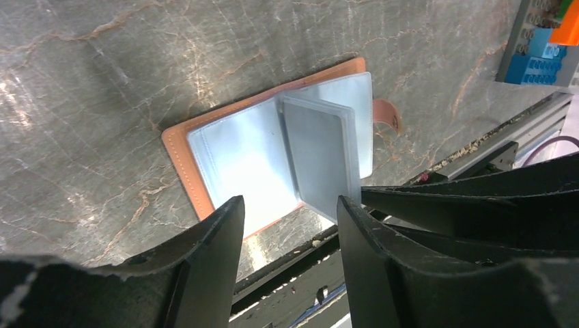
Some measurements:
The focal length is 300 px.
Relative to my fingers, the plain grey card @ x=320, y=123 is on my right.
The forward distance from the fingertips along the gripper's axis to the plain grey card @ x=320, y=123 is 4.8 centimeters.
